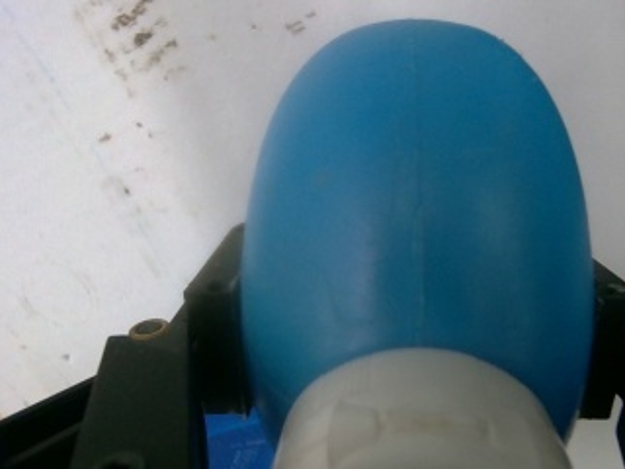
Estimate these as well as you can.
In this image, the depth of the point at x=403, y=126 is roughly 7.2 cm.
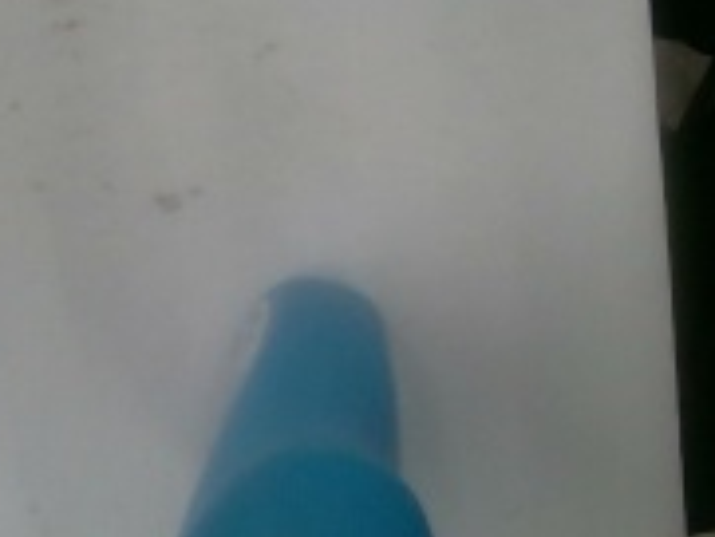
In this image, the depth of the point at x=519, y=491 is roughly 31.1 cm.
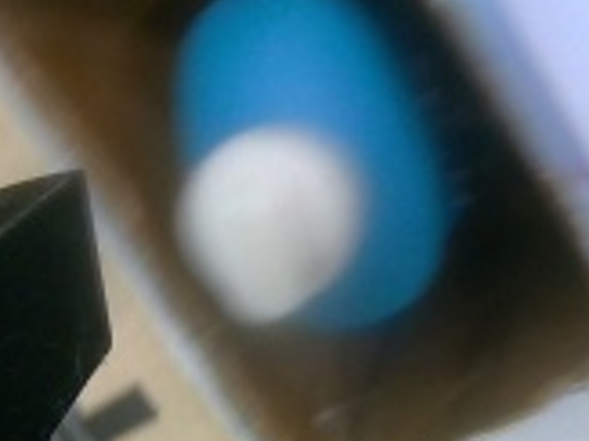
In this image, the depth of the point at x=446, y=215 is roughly 17.9 cm.
